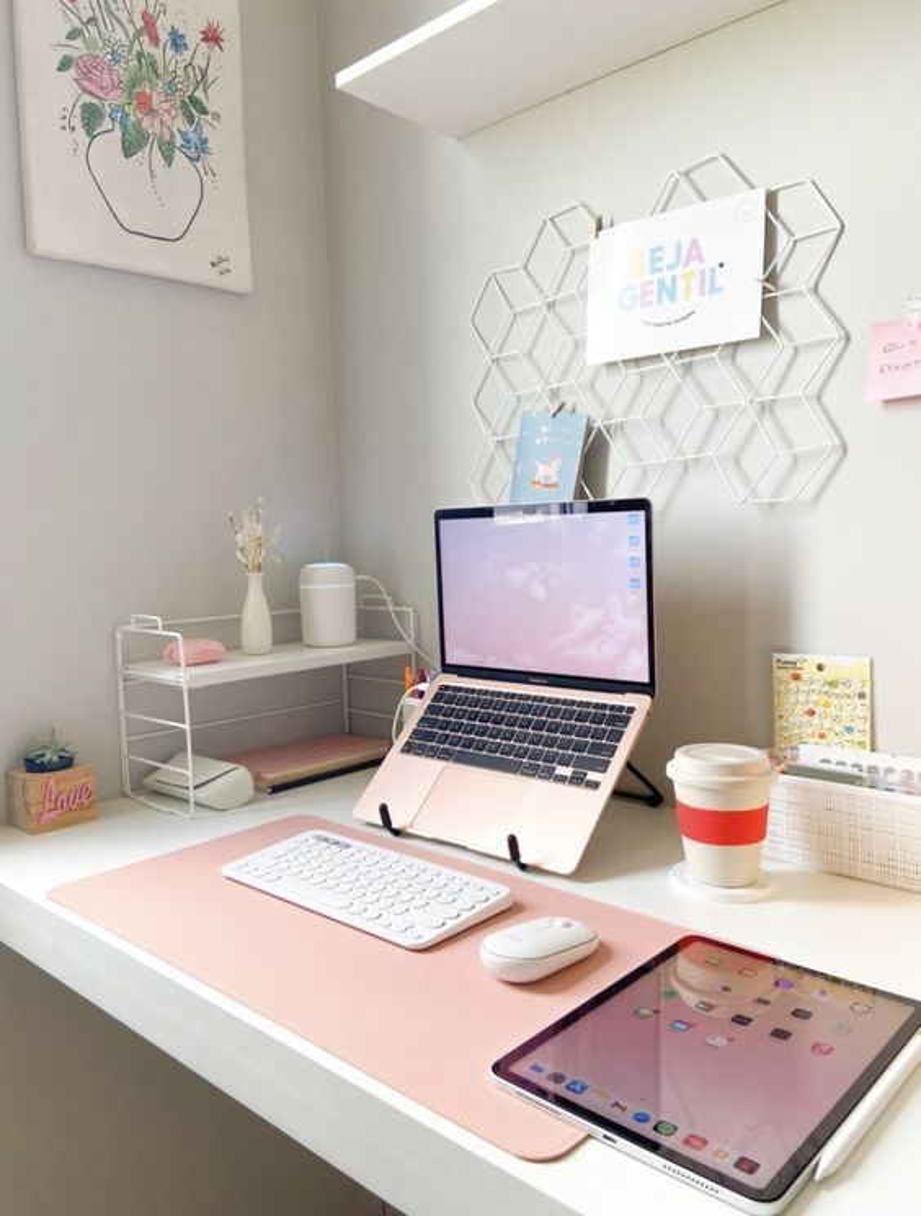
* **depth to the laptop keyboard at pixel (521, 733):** 1.5 m
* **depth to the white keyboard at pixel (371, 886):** 1.3 m
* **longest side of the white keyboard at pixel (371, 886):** 0.3 m
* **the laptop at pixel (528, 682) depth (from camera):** 1.5 m
